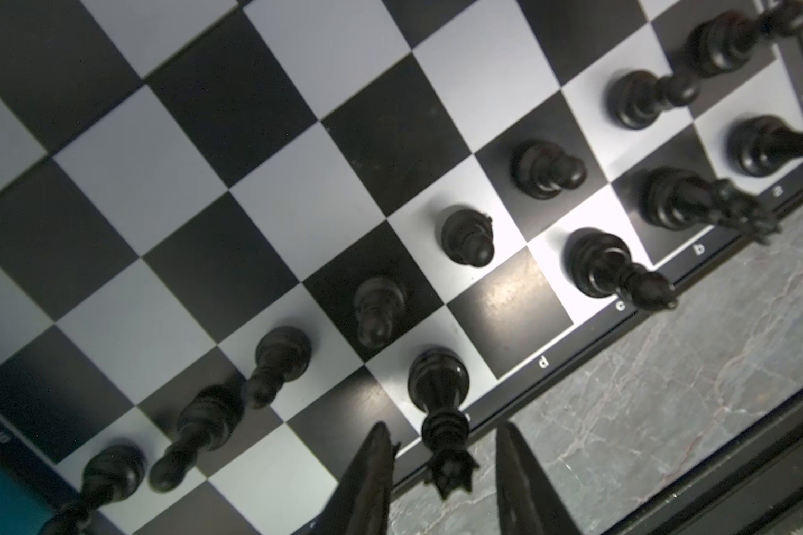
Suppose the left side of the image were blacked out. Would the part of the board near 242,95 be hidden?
yes
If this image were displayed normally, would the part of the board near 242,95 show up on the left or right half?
left
